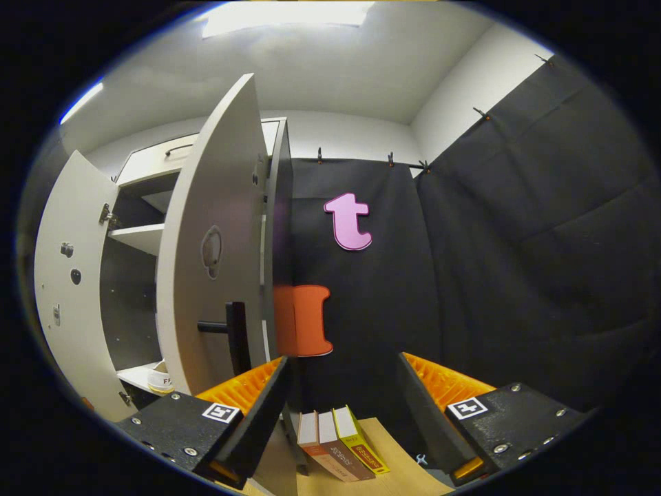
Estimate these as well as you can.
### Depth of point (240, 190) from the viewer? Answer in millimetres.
279 millimeters.

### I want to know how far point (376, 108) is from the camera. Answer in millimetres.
1569 millimeters.

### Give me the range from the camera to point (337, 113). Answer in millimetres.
1651 millimeters.

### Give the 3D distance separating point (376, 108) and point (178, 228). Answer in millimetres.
2078 millimeters.

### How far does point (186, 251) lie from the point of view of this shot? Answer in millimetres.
139 millimeters.

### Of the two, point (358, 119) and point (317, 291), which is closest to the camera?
Point (317, 291).

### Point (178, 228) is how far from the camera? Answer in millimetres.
128 millimeters.

